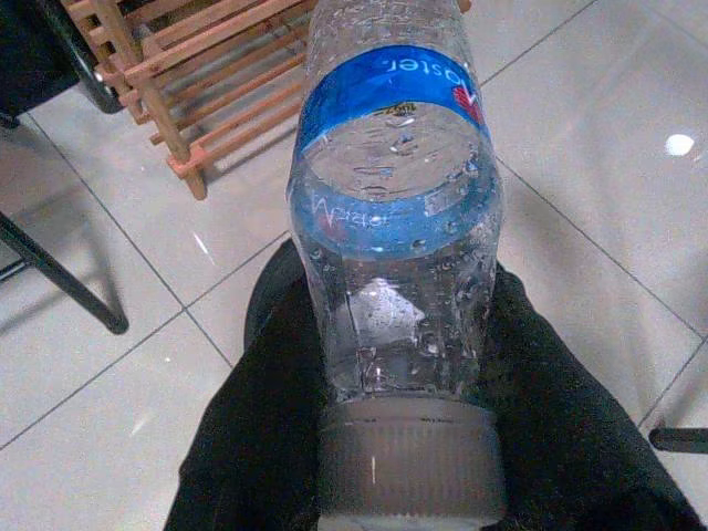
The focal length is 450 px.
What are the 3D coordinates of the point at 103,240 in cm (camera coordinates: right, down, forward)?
(-36.8, -4.4, 67.3)

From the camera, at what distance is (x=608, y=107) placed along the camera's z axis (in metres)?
0.802

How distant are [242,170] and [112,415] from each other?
39.7 cm

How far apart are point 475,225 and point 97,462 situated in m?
0.659

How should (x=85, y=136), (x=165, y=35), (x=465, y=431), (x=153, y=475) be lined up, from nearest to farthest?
(x=465, y=431)
(x=165, y=35)
(x=153, y=475)
(x=85, y=136)

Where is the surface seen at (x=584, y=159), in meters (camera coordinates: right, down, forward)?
(0.401, -0.189, 0.763)

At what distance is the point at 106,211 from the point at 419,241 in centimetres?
73.4

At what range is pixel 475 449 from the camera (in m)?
0.060

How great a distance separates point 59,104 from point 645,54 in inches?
41.62

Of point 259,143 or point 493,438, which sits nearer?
point 493,438

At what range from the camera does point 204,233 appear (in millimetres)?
684

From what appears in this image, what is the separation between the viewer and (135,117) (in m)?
0.723

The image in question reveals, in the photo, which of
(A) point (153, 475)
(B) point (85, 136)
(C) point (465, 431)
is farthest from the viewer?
(B) point (85, 136)

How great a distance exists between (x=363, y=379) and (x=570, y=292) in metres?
0.703

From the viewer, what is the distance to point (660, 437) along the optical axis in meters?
0.597

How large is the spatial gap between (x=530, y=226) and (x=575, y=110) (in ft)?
0.846

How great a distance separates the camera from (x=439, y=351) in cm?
6.6

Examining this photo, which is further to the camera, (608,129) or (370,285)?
(608,129)

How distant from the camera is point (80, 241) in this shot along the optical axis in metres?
0.671

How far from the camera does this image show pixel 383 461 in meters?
0.059

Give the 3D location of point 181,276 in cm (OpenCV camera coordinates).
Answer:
(-24.6, 0.9, 66.1)

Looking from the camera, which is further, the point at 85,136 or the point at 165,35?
the point at 85,136

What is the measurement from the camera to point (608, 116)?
796mm
